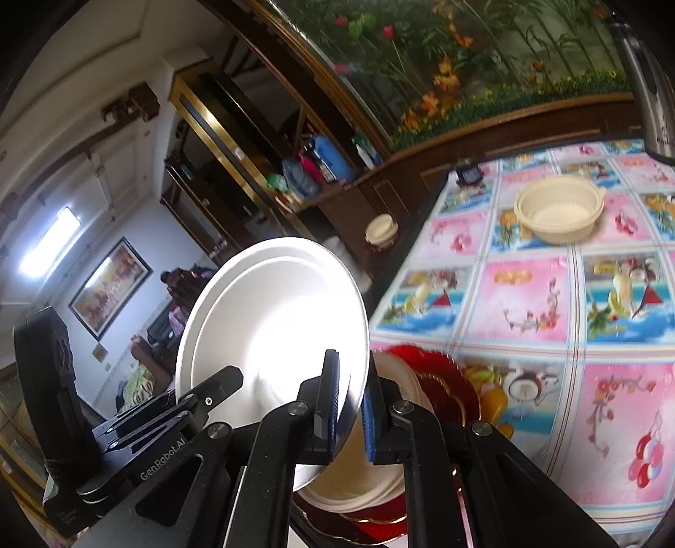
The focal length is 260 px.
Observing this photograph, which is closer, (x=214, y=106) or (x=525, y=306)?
(x=525, y=306)

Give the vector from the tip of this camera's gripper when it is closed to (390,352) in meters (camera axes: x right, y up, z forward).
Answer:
(0.049, -0.030, 0.141)

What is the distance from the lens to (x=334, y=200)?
1.637 meters

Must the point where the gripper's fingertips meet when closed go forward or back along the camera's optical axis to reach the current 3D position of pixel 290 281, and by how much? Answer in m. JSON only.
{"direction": "forward", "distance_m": 0.041}

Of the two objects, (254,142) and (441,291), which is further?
(254,142)

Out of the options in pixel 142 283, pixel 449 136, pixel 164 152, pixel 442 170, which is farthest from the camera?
pixel 142 283

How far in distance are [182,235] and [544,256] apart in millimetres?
5228

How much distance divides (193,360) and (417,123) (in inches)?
57.72

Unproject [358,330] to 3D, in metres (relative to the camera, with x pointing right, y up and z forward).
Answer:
(0.006, -0.017, 0.107)

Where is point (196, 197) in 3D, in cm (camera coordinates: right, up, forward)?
(-215.2, 135.3, 315.8)

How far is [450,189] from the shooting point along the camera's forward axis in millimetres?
565

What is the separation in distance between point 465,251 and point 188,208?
5.044 meters

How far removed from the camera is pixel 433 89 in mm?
953

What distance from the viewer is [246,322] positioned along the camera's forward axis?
0.185 meters

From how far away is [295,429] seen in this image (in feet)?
0.230

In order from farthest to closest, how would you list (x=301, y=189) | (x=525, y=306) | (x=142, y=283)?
1. (x=142, y=283)
2. (x=301, y=189)
3. (x=525, y=306)

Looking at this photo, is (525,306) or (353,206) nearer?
(525,306)

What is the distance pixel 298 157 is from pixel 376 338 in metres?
1.957

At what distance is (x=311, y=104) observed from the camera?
1.313 m

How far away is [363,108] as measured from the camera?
4.047 ft

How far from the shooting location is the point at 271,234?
14.108ft

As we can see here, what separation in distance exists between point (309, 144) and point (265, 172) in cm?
48.8

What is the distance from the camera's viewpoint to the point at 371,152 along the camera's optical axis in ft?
4.633

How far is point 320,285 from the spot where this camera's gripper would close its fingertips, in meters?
0.050

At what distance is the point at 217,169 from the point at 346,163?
3231 mm

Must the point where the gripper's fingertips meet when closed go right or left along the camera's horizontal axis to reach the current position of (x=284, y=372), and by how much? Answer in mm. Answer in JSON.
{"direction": "left", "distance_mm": 43}

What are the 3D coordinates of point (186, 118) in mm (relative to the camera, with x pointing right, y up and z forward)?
(-1520, 1649, 1736)
